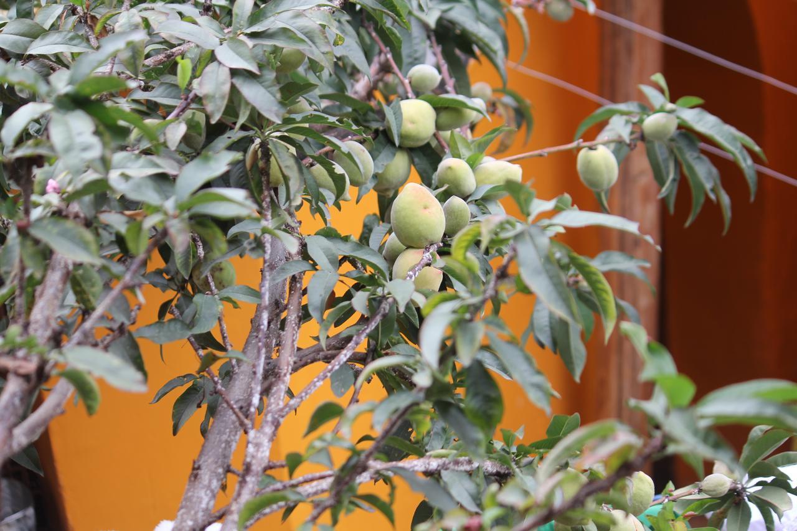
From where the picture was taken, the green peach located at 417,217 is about 122 centimetres away.
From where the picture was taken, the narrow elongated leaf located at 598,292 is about 99 centimetres away.
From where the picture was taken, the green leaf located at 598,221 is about 92 centimetres away.
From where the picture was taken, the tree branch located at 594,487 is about 81 centimetres away.
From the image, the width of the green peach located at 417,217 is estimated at 6 centimetres.
